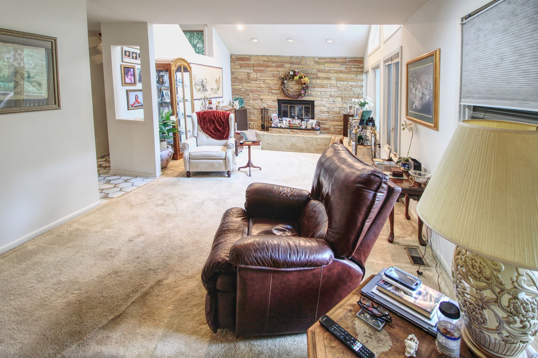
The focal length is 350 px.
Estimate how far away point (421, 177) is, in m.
2.947
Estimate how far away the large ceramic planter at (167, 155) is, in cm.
578.5
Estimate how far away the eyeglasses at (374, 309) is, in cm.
140.6
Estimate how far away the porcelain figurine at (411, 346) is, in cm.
119.2
